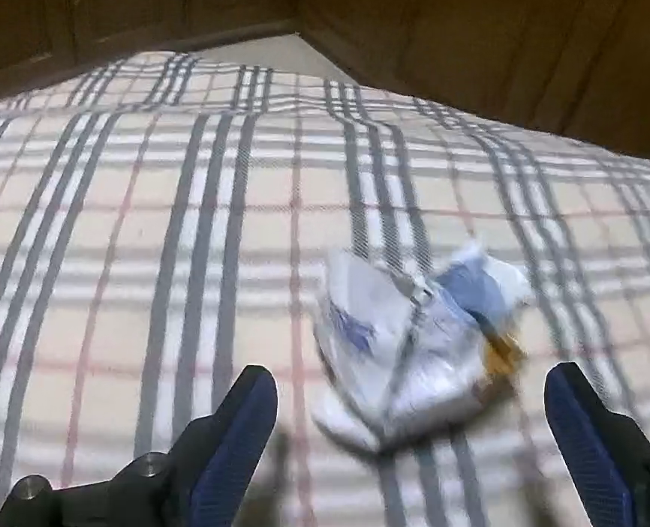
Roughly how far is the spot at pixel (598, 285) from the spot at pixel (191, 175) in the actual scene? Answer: About 21.0 centimetres
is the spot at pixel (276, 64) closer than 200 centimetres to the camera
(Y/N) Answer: Y
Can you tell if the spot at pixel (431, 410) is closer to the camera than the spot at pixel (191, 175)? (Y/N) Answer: Y
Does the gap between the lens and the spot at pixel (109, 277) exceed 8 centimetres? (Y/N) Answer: Y
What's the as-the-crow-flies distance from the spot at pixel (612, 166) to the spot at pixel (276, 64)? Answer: About 116.2 centimetres
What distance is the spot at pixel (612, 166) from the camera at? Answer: About 26.2 centimetres
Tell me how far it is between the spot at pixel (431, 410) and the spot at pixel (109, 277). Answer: About 13.9 centimetres
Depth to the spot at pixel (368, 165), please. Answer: About 24.1 centimetres
